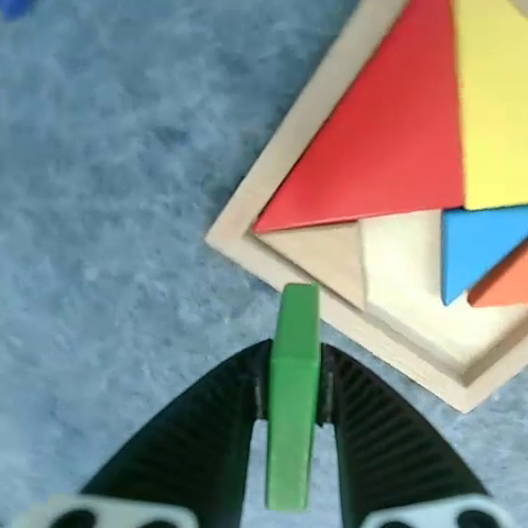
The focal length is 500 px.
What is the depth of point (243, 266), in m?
0.17
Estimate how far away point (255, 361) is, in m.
0.11
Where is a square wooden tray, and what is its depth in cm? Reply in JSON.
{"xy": [241, 235], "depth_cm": 16.6}
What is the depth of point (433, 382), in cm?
18.9
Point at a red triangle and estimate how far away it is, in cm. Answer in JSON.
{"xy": [383, 143], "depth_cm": 14.8}
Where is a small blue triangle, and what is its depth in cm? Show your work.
Location: (486, 243)
Opposite edges: (461, 209), (504, 258)
Size in the image = √((504 - 461)² + (258 - 209)²) = 65 px
True size ≈ 2.2 cm
Distance = focal length × true size / size in the image = 500 × 2.2 / 65 = 16.9 cm
